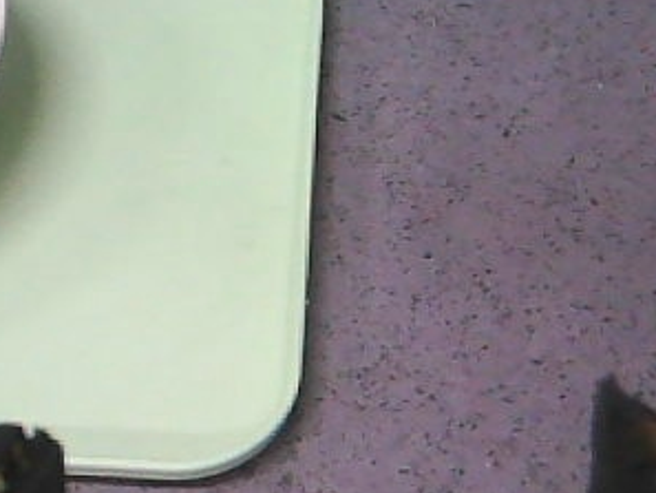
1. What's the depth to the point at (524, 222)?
Roughly 0.383 m.
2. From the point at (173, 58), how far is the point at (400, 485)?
The distance is about 0.199 m.
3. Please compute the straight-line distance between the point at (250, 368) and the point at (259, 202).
The distance is about 0.069 m.
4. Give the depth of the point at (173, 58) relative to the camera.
It's about 0.428 m away.
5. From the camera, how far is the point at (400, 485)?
Maybe 0.316 m.
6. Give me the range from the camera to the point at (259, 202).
It's 0.380 m away.
